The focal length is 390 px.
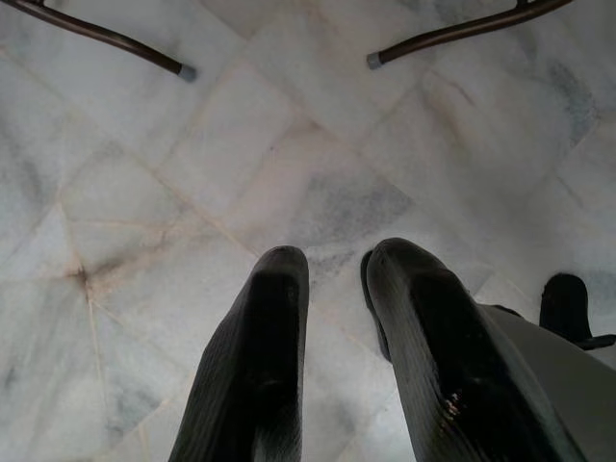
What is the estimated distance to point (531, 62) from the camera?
0.690m

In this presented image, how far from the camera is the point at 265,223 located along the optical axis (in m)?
0.689

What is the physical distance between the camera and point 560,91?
686mm

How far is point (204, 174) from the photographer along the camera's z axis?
0.698m

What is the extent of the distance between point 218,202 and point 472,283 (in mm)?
463

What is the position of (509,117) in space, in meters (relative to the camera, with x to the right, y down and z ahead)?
(0.349, -0.202, 0.686)

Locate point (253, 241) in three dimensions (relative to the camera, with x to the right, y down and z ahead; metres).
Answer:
(-0.102, 0.016, 0.688)

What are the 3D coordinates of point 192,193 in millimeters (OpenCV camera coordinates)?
(-212, -68, 697)

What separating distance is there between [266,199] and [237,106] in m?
0.178

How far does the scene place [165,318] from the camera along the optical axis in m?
0.689

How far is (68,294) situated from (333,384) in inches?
19.65

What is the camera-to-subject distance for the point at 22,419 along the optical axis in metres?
0.695

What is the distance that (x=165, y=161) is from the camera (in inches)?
27.65

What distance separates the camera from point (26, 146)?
719 millimetres

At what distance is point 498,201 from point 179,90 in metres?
0.601

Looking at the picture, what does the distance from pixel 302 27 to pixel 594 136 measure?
55.1 cm

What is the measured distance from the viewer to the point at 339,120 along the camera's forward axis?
0.695 meters

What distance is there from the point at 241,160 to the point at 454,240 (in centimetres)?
40.0
